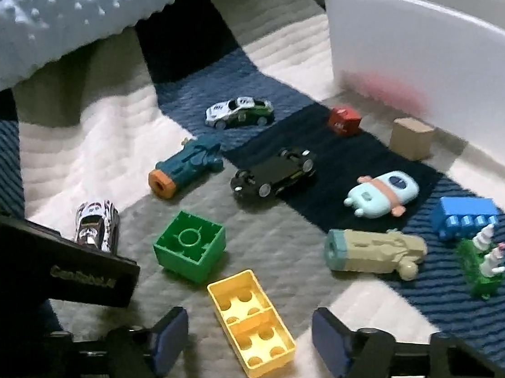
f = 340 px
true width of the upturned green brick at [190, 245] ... 4 cm
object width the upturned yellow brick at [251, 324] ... 3 cm
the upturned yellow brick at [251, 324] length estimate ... 5 cm
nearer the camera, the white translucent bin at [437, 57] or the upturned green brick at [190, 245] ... the upturned green brick
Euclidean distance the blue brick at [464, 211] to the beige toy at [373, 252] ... 8 cm
